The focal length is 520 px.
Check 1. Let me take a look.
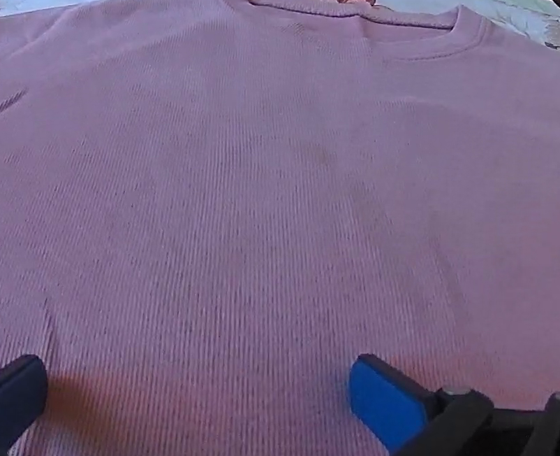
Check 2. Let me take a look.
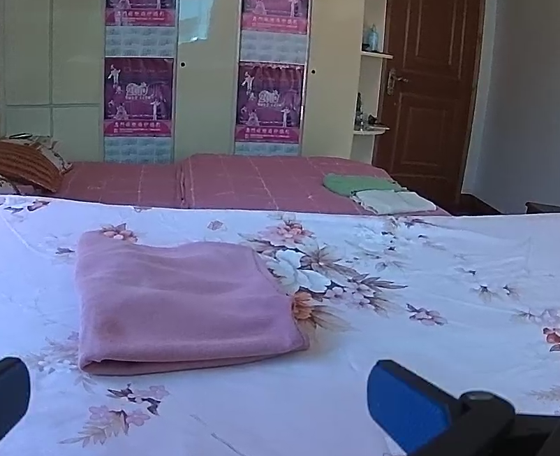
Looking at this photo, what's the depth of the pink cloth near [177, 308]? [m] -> Approximately 0.561m.
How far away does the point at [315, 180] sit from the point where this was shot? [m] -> Approximately 2.191m.
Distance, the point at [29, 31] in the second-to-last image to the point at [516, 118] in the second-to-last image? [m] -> Approximately 0.297m.
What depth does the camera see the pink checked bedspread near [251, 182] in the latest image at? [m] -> Approximately 2.066m.
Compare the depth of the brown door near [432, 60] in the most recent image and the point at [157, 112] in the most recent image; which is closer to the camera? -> The point at [157, 112] in the most recent image.
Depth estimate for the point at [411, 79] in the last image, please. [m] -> Approximately 3.561m.
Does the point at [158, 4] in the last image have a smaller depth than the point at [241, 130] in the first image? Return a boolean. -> False
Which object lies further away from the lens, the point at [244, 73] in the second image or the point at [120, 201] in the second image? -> The point at [244, 73] in the second image.
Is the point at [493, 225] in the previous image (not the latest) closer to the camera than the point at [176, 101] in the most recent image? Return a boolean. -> True
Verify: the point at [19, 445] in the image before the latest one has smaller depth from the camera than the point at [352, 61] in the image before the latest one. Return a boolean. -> True
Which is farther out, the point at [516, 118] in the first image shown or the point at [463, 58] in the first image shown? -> The point at [463, 58] in the first image shown.
